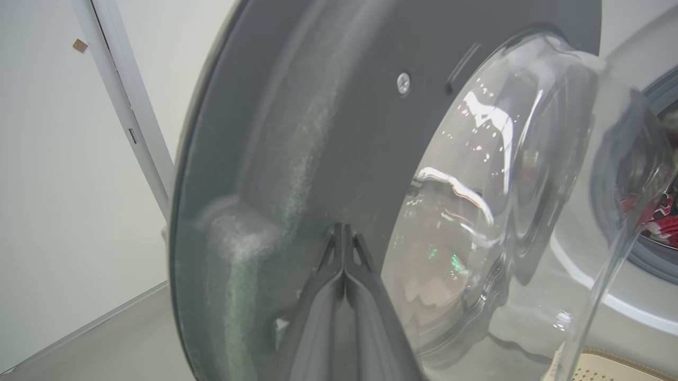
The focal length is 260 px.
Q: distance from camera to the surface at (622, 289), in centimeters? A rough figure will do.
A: 36 cm
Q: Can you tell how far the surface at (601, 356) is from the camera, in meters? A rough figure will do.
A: 0.38 m
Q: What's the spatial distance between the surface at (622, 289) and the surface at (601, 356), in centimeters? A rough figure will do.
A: 12 cm
